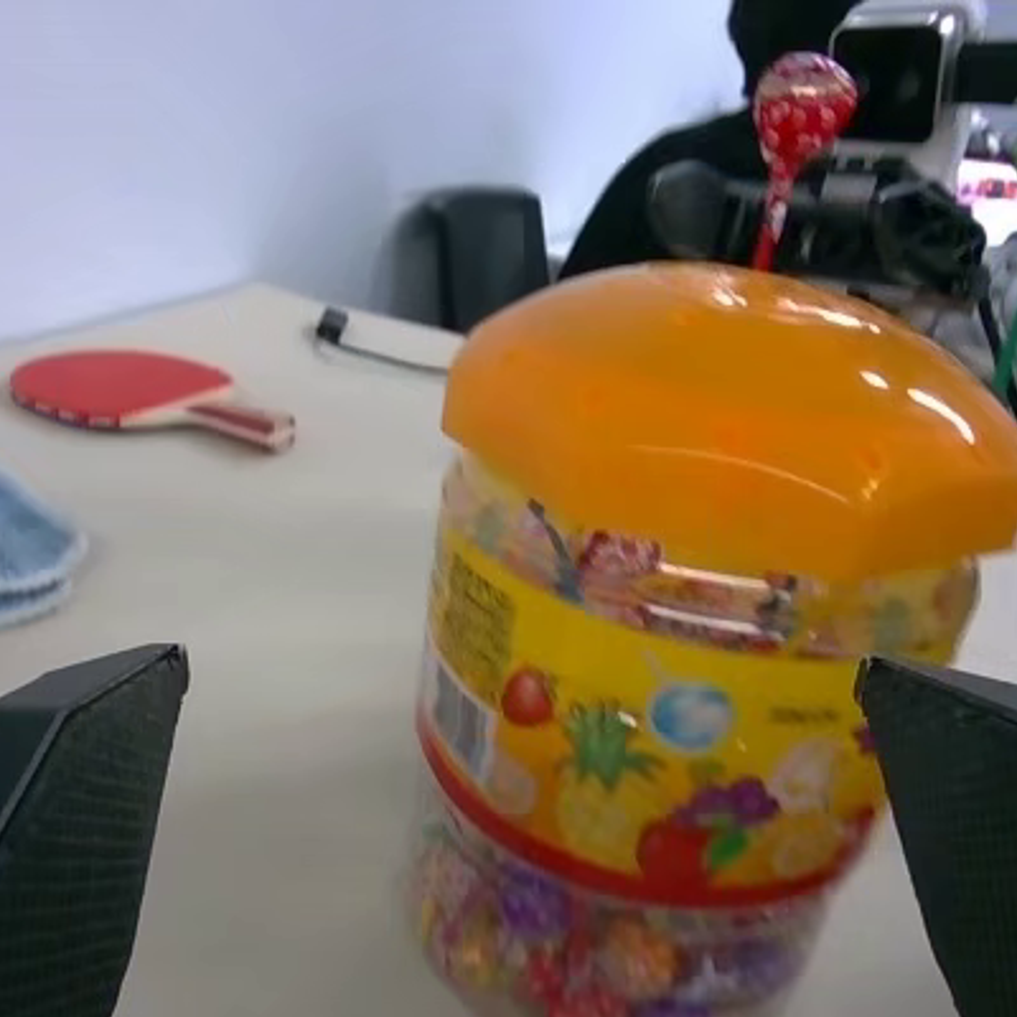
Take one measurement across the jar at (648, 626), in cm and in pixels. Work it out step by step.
Real size: about 20.8 cm
Endpoints: (468, 1000), (812, 289)
Apparent size = sqrt((812 - 468)^2 + (1000 - 289)^2) = 790 px
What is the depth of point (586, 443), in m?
0.20
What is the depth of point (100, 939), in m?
0.08
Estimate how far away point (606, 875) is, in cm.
23.3
